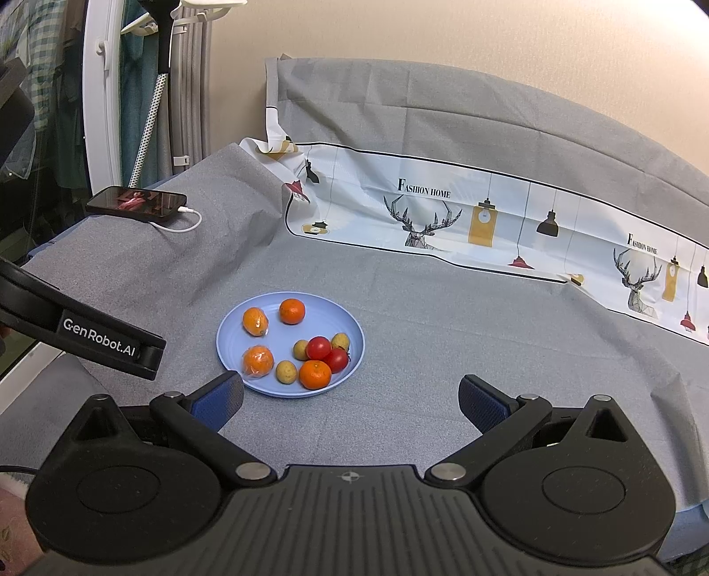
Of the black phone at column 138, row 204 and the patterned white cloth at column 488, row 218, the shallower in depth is the black phone.
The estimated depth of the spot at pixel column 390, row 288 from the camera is 58.9cm.
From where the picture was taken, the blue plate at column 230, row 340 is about 42.5cm away.
